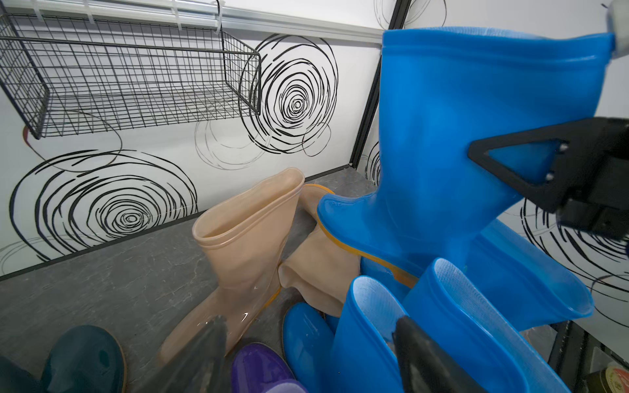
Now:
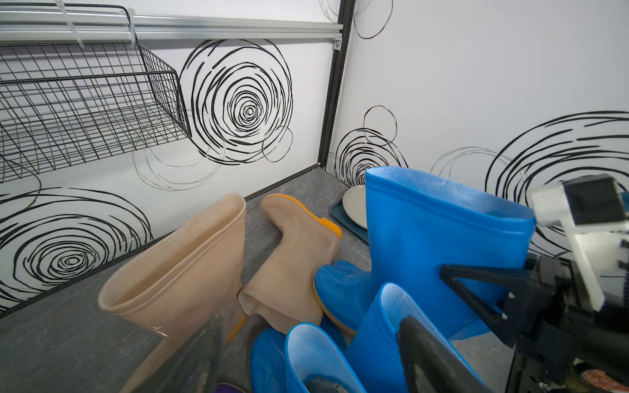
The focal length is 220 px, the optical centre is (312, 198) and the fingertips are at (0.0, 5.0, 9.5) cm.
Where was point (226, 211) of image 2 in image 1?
[285, 182]
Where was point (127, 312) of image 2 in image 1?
[211, 246]
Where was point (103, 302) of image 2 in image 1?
[196, 234]
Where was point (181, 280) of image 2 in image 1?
[250, 233]
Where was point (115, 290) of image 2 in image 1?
[204, 226]
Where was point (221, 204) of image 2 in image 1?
[282, 176]
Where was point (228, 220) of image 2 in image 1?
[286, 191]
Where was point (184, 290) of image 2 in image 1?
[250, 243]
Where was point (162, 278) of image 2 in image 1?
[237, 226]
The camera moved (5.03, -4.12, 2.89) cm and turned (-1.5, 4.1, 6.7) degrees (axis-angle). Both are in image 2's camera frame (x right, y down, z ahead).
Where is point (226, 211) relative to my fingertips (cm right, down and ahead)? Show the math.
In image 1: (285, 182)
Lens distortion: small
Corrected for the turn = (285, 182) rotated by (1.5, -4.1, -6.7) degrees = (267, 180)
Disparity in x = 267 - 226 = 41 px
Pixels from centre = 267 - 312 = -45 px
Depth = (focal length × move right - pixels from centre × move ahead) / disparity = (220 × 5.03 - (-45) × 2.89) / 41 = (1106.6 - (-130.05)) / 41 = 1236.65 / 41 = 30.2 cm
Right of the camera ≈ -11.8 cm
Down from the camera ≈ 1.6 cm
From the fingertips = (right, down, depth) - fingertips = (-11.8, 1.6, 30.2) - (0.0, 5.0, 9.5) = (-11.8, -3.4, 20.7) cm
Between the fingers? no
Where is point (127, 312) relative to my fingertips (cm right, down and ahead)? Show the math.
In image 1: (211, 246)
Lens distortion: small
Corrected for the turn = (211, 246) rotated by (1.5, -4.1, -6.7) degrees = (198, 254)
Disparity in x = 198 - 127 = 71 px
Pixels from centre = 198 - 312 = -114 px
Depth = (focal length × move right - pixels from centre × move ahead) / disparity = (220 × 5.03 - (-114) × 2.89) / 71 = (1106.6 - (-329.46)) / 71 = 1436.06 / 71 = 20.2 cm
Right of the camera ≈ -17.0 cm
Down from the camera ≈ 9.8 cm
From the fingertips = (right, down, depth) - fingertips = (-17.0, 9.8, 20.2) - (0.0, 5.0, 9.5) = (-17.0, 4.8, 10.7) cm
Between the fingers? no
